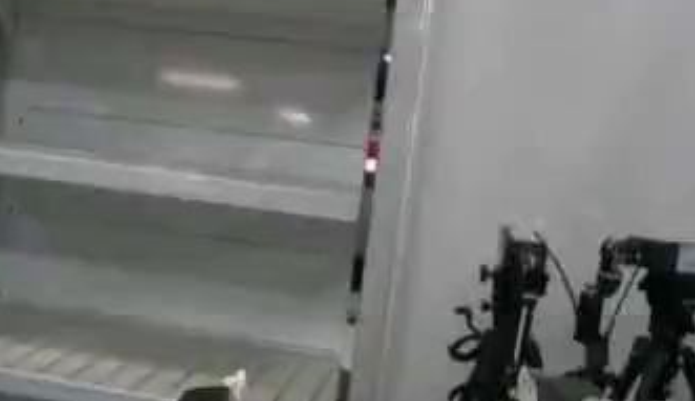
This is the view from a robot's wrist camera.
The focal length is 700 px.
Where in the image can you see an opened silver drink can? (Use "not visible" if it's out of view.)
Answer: not visible
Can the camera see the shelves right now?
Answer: yes
